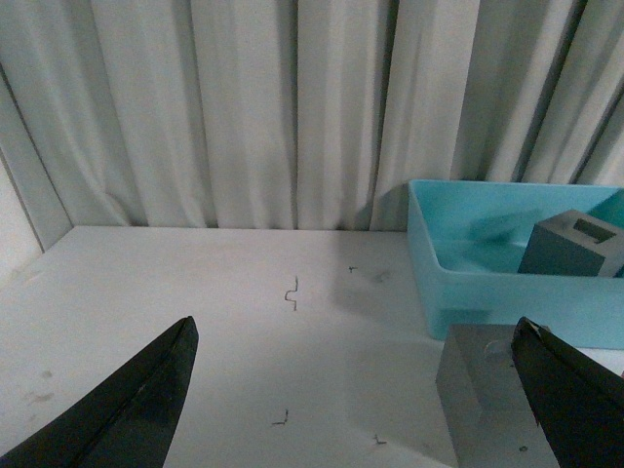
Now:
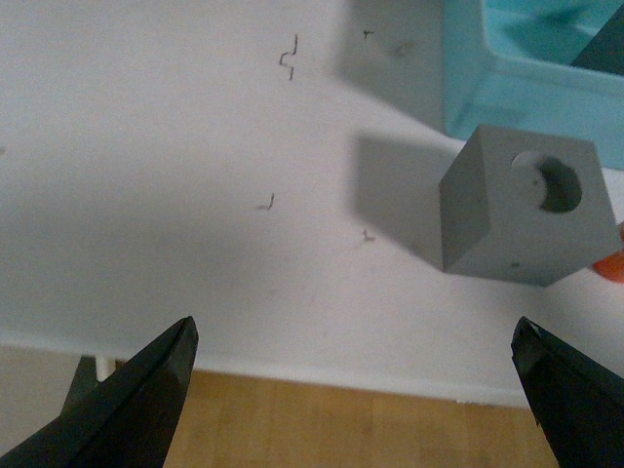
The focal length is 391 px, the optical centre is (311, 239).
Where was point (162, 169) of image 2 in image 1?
hidden
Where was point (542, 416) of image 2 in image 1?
on the gripper
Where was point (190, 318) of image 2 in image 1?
on the gripper
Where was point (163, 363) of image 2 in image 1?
on the gripper
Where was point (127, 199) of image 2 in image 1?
hidden
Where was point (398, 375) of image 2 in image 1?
out of view
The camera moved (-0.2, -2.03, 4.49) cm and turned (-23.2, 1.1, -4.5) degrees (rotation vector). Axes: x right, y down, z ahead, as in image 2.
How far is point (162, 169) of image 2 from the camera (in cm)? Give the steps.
Same point in image 1: hidden, so can't triangulate
Depth ≈ 33.0 cm
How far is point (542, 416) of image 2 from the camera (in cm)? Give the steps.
Same point in image 1: it moves with the camera, so can't triangulate
Depth ≈ 8.8 cm
